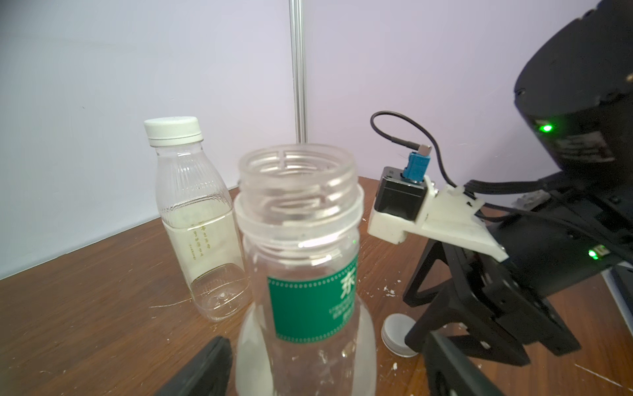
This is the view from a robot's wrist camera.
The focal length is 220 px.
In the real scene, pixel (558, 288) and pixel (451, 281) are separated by 59 millimeters, point to point.
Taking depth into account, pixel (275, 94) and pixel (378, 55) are 305 millimeters apart.
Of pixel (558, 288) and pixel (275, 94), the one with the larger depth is pixel (275, 94).
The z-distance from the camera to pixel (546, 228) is 137 millimeters.
